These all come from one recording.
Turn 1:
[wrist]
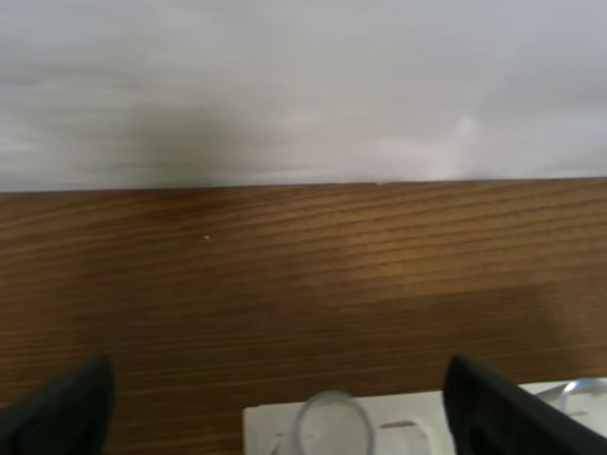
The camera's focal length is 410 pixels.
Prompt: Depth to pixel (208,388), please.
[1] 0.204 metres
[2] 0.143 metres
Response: 1

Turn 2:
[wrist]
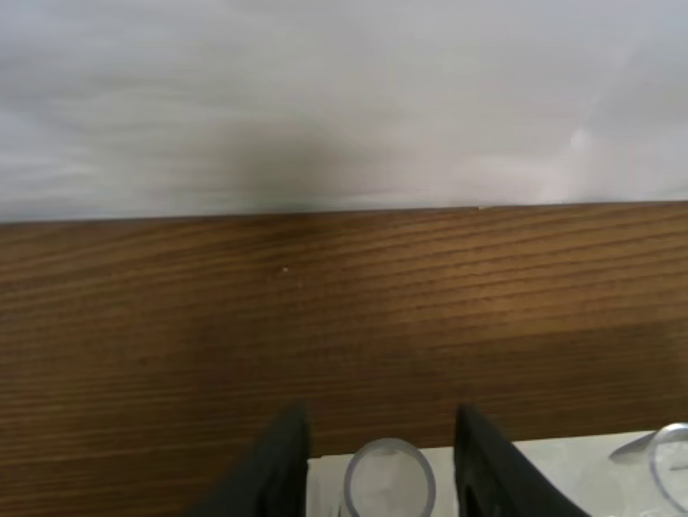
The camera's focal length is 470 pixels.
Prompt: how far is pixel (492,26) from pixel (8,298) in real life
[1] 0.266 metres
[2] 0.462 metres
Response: 1

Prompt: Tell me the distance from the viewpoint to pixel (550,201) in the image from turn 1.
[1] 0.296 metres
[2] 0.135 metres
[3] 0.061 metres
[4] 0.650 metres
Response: 1

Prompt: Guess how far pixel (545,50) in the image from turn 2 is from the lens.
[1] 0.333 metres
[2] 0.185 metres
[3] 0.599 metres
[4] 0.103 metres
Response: 2

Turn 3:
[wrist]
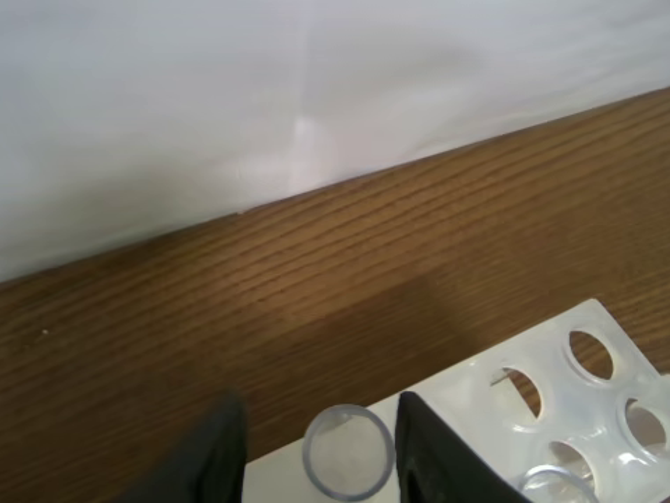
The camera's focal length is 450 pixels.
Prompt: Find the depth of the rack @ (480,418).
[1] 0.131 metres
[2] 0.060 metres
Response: 1

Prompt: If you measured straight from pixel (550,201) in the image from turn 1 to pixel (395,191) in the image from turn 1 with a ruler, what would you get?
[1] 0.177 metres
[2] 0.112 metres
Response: 2

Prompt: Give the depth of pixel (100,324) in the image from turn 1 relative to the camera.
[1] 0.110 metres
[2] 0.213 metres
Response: 2

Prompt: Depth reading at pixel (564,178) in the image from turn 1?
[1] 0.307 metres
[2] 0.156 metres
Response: 1

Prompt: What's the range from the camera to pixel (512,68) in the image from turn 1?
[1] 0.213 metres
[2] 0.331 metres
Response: 1

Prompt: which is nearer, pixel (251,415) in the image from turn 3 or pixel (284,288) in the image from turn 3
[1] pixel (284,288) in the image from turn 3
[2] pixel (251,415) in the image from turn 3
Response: 2

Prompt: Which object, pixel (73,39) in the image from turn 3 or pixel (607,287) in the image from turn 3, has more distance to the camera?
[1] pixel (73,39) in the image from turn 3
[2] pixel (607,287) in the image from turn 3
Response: 2

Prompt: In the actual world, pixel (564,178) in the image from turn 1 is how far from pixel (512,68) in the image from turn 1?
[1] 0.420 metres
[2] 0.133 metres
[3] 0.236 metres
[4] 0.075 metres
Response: 2

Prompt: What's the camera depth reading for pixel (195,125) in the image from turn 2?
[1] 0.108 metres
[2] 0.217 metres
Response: 2

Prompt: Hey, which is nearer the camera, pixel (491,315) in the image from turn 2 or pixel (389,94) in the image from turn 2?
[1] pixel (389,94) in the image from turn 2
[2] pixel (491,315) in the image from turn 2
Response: 1

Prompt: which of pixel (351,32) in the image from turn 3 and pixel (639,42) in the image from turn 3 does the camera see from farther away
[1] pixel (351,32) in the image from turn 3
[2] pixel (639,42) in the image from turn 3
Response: 2

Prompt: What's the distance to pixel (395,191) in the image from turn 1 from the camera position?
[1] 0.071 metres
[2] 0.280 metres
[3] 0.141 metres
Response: 2

